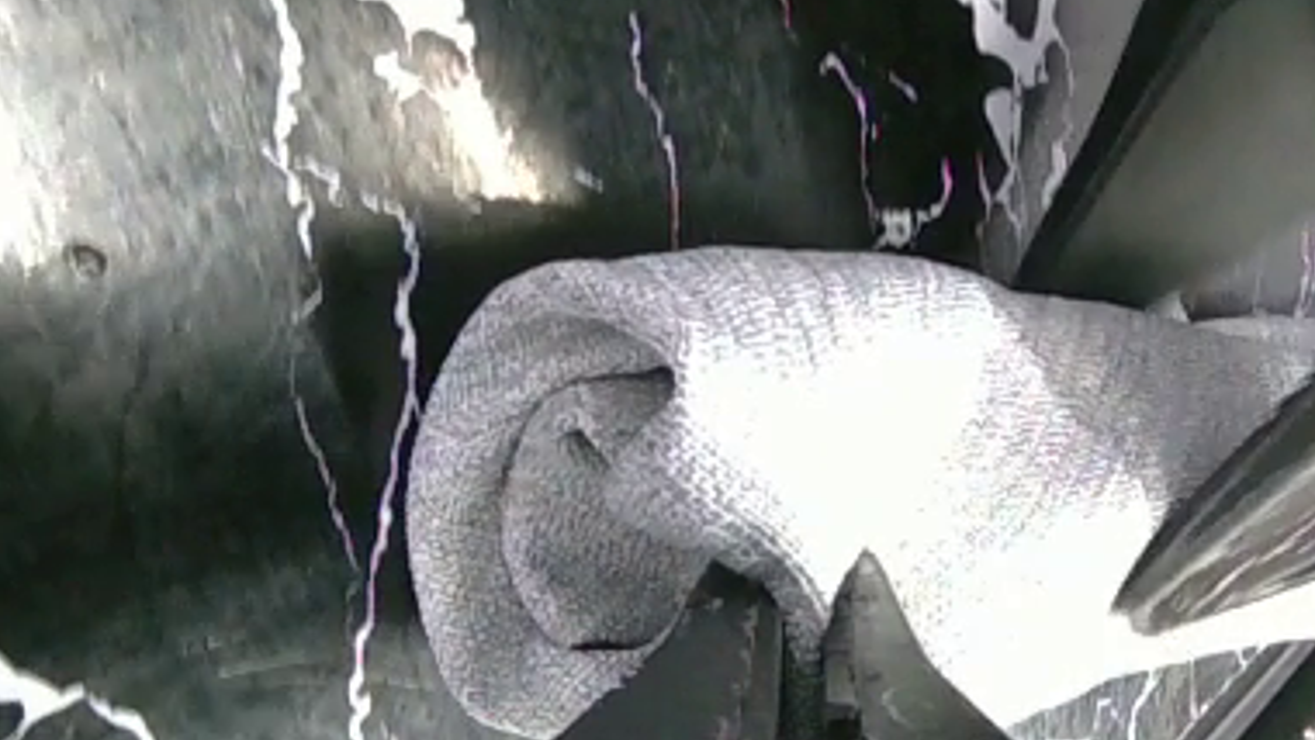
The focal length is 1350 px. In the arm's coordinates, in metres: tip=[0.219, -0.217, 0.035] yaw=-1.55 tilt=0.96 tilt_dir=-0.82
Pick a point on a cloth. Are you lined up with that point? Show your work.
Cloth: pixel (769, 413)
Spot straight below the gripper: (651, 510)
Error right in the picture ≈ -0.013 m, ignoring height (the point only appears right of the landing spot because of the viewpoint)
Error up in the picture ≈ 0.022 m
Picture right, in the arm's axes = (cos(yaw), sin(yaw)) = (cos(-1.55), sin(-1.55)) = (0.021, -1.000)
Picture up, in the arm's axes = (-sin(yaw), cos(yaw)) = (1.000, 0.021)
Move = error right × picture right + error up × picture up = -0.013 × (0.021, -1.000) + 0.022 × (1.000, 0.021) = (0.022, 0.013) m
New position = tip + move = (0.219, -0.217) + (0.022, 0.013) = (0.241, -0.204) m
Distance to move = √(0.022² + 0.013²) = 0.026 m
Lined up (within 0.02 m)? 0.026 ≥ 0.02, so no
